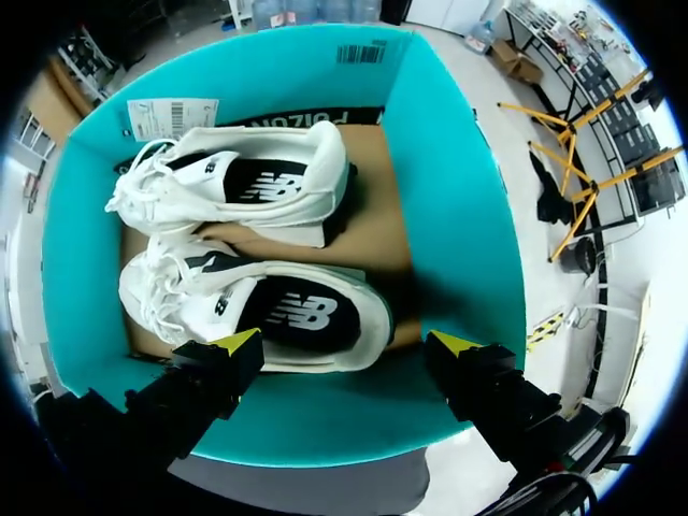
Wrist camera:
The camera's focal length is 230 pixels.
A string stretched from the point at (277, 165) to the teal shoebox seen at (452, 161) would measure 153 millimetres.
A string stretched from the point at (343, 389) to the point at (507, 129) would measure 1993 millimetres.
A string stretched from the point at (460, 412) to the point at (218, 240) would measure 256 millimetres.
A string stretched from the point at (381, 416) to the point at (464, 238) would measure 126 millimetres.
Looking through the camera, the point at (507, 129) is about 1244 millimetres away.
